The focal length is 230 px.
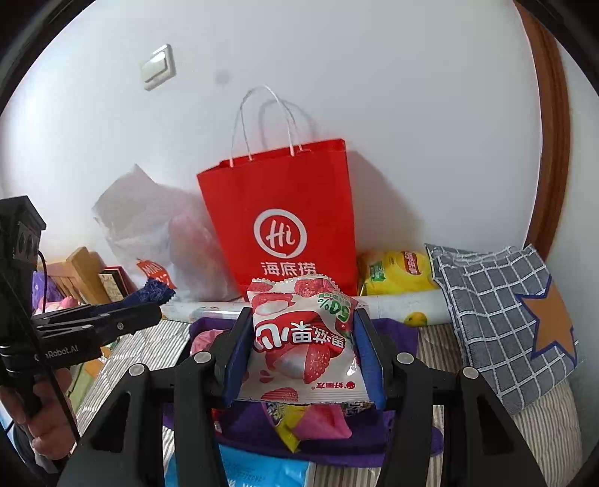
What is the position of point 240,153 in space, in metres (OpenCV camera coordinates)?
(-0.118, -0.188, 0.386)

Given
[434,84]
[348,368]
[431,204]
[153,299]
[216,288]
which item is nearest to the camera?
[348,368]

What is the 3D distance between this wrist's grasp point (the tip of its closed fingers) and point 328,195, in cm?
20.3

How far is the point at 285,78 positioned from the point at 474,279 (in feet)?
1.529

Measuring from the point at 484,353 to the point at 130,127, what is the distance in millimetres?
789

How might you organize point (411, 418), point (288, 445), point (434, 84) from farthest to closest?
point (434, 84), point (288, 445), point (411, 418)

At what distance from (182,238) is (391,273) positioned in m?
0.385

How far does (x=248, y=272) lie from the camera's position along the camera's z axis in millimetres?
408

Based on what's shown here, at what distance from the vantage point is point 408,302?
13.13 inches

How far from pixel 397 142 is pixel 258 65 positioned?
0.272 m

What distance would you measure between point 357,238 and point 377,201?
0.086 m

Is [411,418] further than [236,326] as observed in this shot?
No

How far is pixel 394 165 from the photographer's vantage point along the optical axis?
361 mm

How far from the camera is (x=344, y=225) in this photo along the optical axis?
0.316 metres

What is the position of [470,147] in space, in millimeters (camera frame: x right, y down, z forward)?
(303, -197, 306)

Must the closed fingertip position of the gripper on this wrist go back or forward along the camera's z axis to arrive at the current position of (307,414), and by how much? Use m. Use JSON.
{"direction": "forward", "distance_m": 0.068}

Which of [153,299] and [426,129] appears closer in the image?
[153,299]

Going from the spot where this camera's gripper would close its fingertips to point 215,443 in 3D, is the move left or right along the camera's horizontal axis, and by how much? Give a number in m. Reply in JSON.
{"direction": "left", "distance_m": 0.026}

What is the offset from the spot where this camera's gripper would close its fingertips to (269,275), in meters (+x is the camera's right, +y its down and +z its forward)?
(-0.062, 0.000, 0.273)

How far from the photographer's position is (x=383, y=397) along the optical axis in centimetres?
6.4

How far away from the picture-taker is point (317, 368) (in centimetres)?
9.2

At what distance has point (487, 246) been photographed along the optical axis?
0.406m

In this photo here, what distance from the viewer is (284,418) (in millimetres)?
196

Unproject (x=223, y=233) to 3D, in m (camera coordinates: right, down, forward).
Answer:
(-0.135, -0.036, 0.368)

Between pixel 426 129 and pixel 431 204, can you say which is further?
pixel 431 204

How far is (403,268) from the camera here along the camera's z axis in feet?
1.309

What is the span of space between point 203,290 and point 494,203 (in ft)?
2.050
